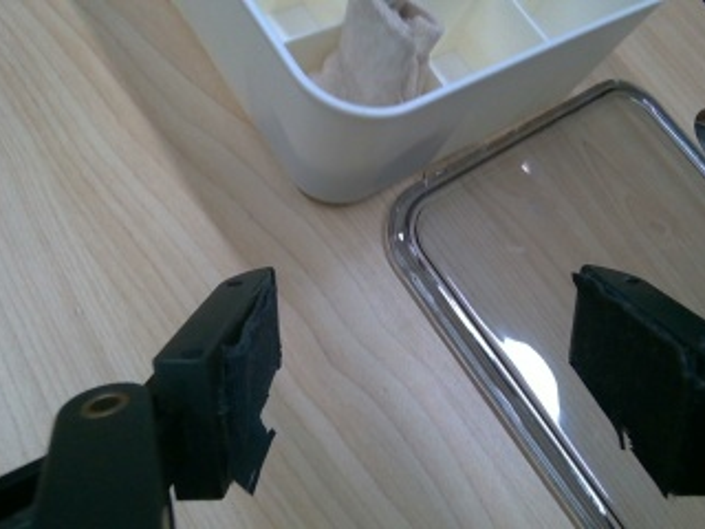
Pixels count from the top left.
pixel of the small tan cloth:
<377, 49>
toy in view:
no
